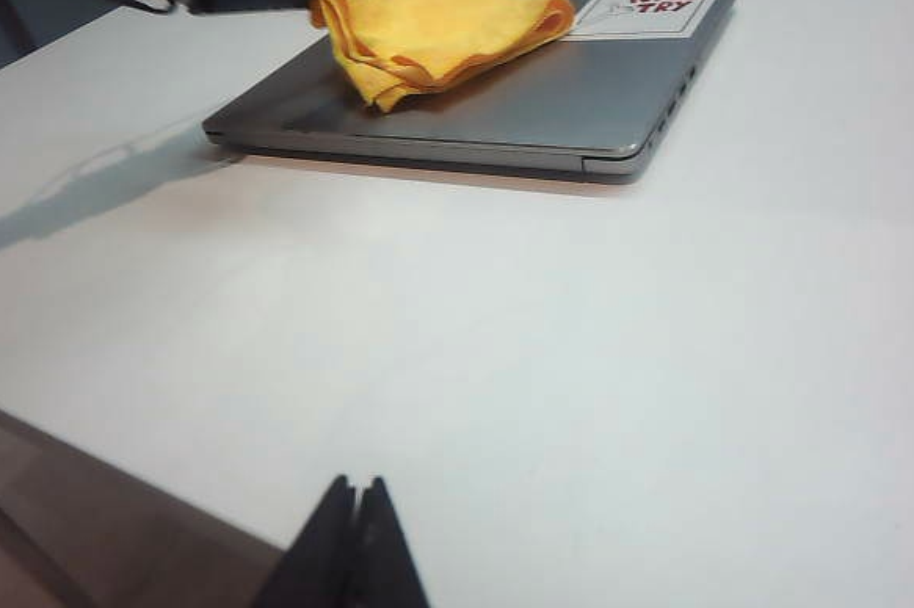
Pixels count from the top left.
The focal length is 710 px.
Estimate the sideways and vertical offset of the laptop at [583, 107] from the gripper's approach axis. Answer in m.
Shift 0.089 m right and 0.067 m down.
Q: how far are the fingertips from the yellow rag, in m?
My estimate: 0.414 m.
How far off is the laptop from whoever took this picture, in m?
Its depth is about 0.395 m.
